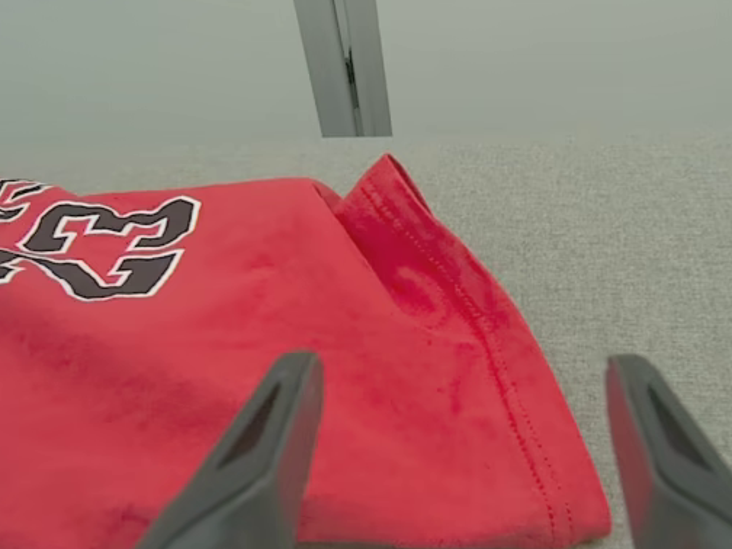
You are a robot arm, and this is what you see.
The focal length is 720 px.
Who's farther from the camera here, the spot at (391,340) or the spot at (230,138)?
the spot at (230,138)
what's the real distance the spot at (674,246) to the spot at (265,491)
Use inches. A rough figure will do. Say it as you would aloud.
ten inches
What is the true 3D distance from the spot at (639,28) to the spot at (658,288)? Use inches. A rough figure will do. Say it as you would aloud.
nineteen inches
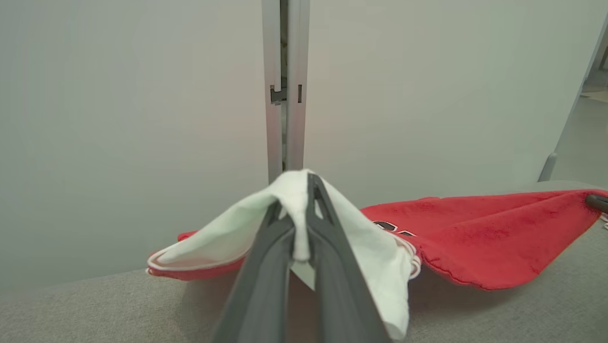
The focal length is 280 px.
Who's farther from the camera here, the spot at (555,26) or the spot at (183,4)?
the spot at (555,26)
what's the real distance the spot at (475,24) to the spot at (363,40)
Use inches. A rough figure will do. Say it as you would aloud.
eleven inches
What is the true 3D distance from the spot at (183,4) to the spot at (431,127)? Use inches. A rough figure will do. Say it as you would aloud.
twenty-four inches
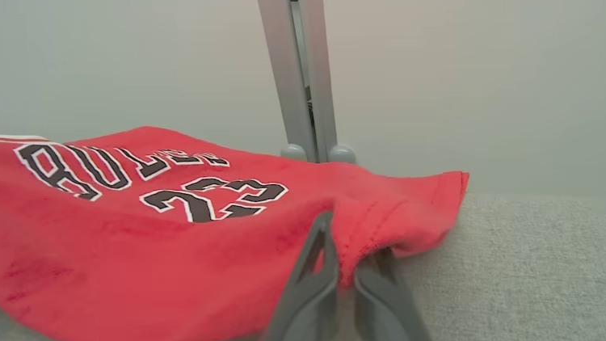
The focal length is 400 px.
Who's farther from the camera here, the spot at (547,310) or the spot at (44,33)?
the spot at (44,33)
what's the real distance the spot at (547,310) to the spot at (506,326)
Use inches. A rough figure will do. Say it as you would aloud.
one inch
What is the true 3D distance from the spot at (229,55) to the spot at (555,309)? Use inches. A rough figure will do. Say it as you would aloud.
nineteen inches
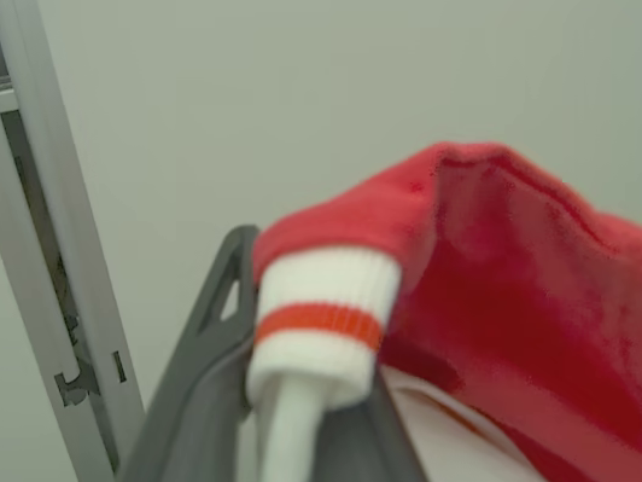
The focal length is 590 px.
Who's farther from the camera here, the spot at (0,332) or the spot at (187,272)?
the spot at (187,272)
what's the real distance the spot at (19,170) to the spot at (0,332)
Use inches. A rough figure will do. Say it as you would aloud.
six inches
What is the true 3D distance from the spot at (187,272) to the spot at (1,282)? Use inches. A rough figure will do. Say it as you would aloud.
seven inches
